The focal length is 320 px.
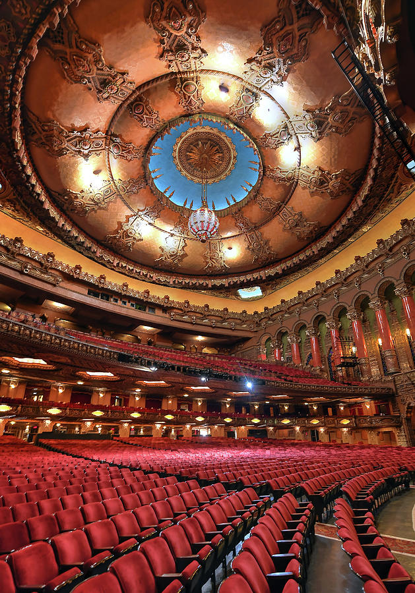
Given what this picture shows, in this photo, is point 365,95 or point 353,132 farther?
point 353,132

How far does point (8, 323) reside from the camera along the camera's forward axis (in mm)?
9336

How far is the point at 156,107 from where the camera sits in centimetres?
1566

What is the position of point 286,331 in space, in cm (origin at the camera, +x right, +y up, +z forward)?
(548, -247, 2202)

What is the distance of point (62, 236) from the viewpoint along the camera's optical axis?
19.4 m

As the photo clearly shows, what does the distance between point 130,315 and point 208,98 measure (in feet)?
43.9

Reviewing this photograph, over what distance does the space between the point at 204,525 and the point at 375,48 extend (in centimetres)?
892

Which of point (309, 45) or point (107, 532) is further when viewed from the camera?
point (309, 45)

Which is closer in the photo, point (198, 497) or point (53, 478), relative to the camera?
point (198, 497)

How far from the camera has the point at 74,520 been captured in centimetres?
307

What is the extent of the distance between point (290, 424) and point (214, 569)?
16482 millimetres

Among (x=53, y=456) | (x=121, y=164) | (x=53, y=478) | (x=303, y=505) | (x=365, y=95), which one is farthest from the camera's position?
(x=121, y=164)

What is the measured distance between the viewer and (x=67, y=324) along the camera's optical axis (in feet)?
66.5

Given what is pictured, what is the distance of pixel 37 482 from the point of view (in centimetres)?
458

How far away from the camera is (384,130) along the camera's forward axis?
36.7 feet

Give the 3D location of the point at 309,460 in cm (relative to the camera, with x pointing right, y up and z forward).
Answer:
(255, -411, 788)

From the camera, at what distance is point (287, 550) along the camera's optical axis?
8.64 feet

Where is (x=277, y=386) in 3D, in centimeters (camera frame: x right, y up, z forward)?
(319, -410, 1437)

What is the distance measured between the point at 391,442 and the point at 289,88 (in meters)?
16.4

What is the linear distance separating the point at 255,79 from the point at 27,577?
17.1 metres

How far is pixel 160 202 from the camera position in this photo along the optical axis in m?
20.7

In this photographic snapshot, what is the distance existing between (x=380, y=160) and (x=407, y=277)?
5779 millimetres

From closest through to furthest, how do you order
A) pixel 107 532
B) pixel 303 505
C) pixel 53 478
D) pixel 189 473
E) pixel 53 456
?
pixel 107 532 → pixel 303 505 → pixel 53 478 → pixel 189 473 → pixel 53 456
